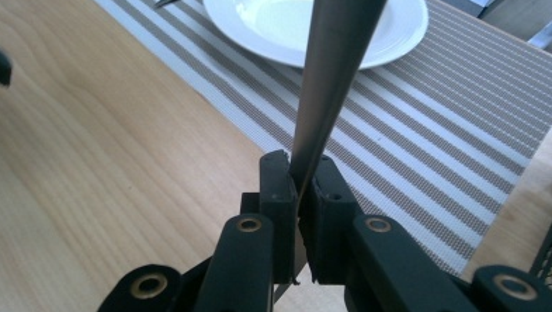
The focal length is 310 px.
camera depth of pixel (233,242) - 6.5 cm.
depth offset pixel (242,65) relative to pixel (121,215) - 8.5 cm.
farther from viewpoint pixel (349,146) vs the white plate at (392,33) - The white plate at (392,33).
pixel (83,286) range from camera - 17.1 cm.
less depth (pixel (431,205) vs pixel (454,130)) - Pixel (431,205).
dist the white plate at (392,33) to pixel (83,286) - 30.3 cm.
